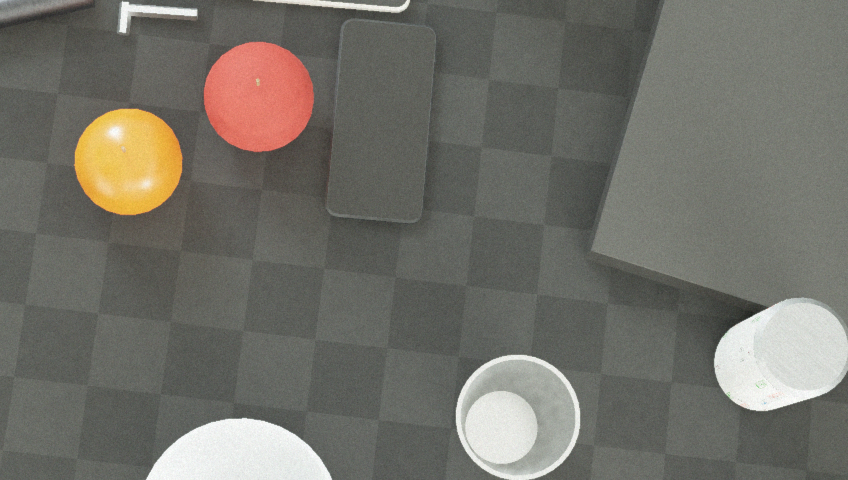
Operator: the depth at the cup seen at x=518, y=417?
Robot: About 1.28 m.
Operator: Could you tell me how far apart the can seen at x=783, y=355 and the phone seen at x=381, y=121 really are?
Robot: About 0.34 m.
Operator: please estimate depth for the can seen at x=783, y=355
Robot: That's 1.18 m.
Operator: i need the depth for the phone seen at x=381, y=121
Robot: Approximately 1.31 m.
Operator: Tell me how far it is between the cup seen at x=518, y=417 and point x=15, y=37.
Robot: 0.45 m
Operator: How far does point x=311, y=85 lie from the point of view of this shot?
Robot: 1.27 m from the camera.
